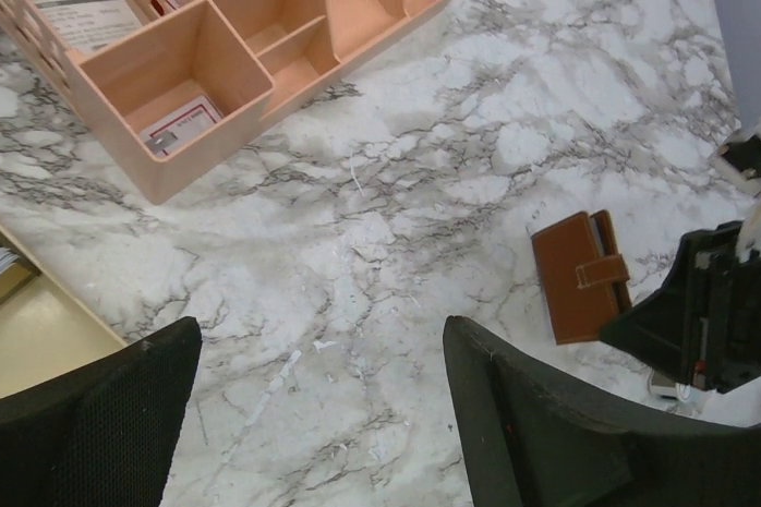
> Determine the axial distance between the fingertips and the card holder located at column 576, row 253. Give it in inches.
~7.1in
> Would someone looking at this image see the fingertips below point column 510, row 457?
no
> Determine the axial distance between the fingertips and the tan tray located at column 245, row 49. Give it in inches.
~7.3in
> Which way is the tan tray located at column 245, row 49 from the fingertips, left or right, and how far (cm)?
4.7cm left
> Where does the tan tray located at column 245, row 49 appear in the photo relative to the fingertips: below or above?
above
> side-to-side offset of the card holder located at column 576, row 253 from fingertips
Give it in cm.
20.4cm right
